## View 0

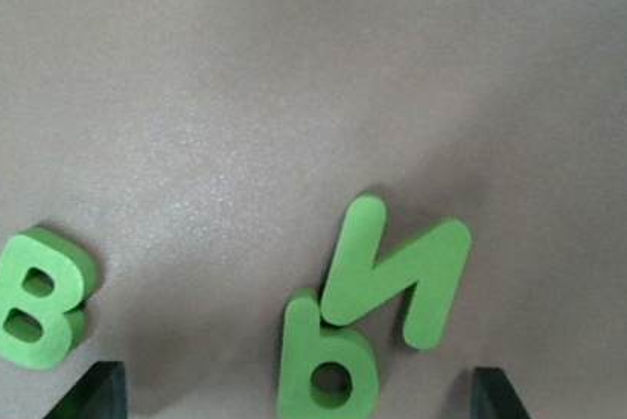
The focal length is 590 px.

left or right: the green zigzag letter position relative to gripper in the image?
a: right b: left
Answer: a
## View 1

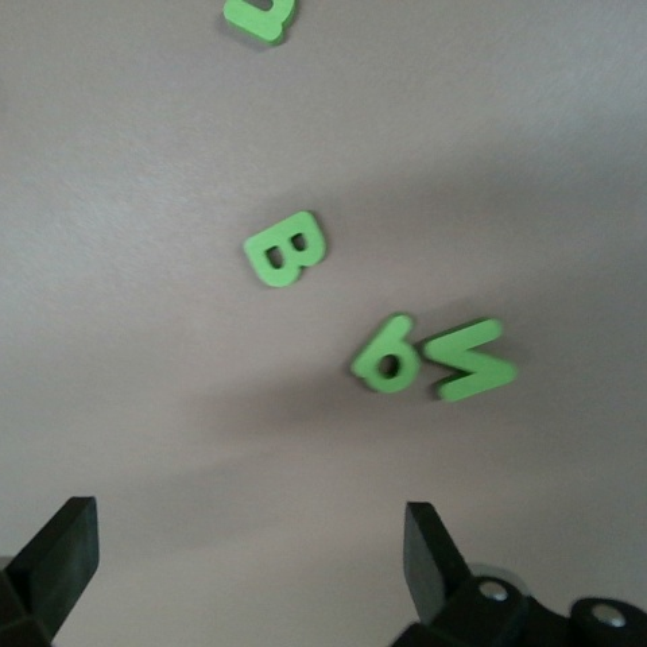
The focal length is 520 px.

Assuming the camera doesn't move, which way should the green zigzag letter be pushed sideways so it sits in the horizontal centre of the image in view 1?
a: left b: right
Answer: a
